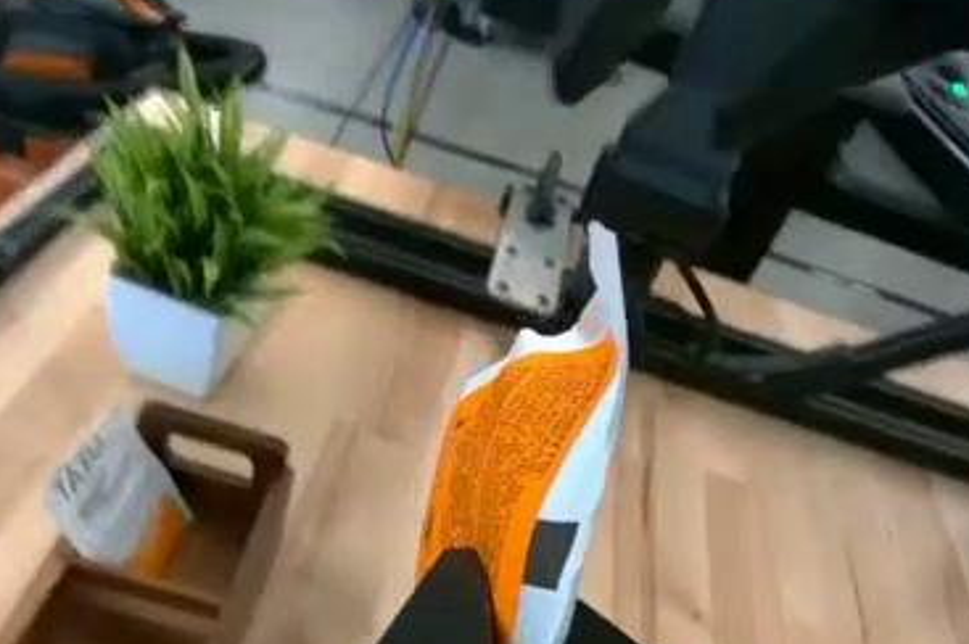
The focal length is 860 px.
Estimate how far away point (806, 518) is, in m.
0.541
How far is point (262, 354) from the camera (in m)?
0.525
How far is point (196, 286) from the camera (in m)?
0.431
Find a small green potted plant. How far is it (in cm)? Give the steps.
Pixel: (207, 220)
Endpoints: (95, 157), (273, 298)
Apparent span = √((273 - 95)² + (298 - 157)²) = 227 px
True span ≈ 11.8 cm
Depth = focal length · true span / apparent span = 860 · 11.8 / 227 = 44.7 cm
